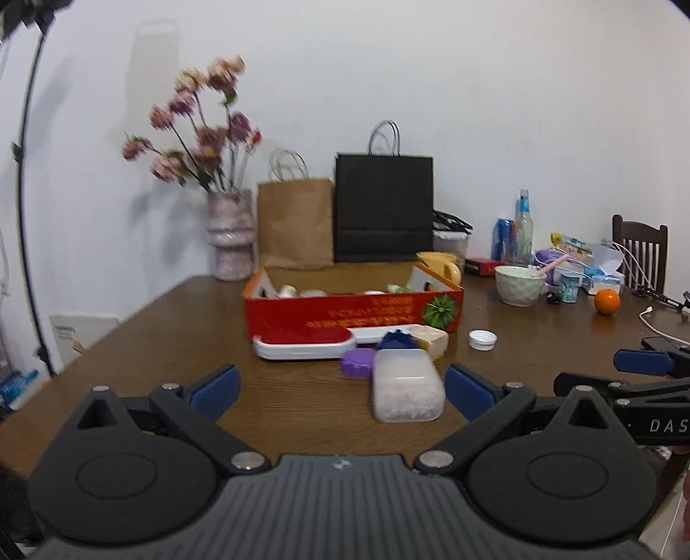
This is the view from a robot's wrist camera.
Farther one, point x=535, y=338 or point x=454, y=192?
point x=454, y=192
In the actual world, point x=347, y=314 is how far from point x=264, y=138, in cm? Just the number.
64.4
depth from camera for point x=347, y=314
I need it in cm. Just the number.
45.8
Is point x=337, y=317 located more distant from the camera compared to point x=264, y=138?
No
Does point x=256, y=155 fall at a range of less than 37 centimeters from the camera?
No
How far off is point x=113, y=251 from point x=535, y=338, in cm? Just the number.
120.2
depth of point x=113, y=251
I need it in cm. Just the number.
89.2
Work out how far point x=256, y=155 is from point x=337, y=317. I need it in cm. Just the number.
62.3
